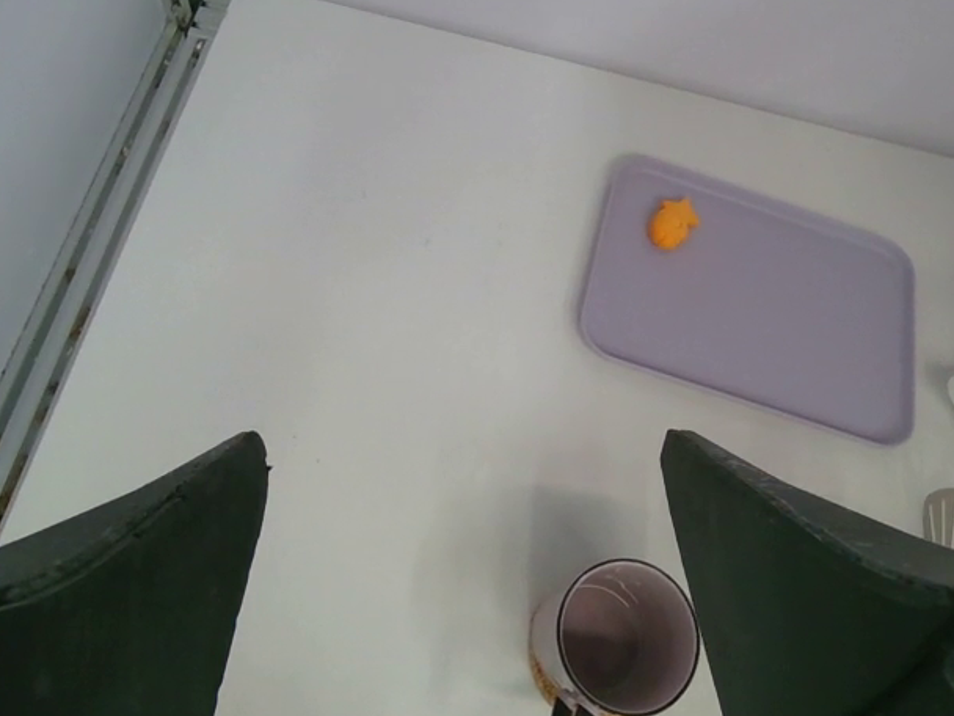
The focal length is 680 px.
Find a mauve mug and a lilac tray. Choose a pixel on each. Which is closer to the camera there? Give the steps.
Mauve mug: pixel (614, 633), depth ≈ 47.9 cm
Lilac tray: pixel (761, 314), depth ≈ 60.8 cm
Depths: 47.9 < 60.8
Answer: mauve mug
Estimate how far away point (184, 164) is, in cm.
58.3
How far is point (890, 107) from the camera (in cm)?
69.4
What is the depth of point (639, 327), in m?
0.584
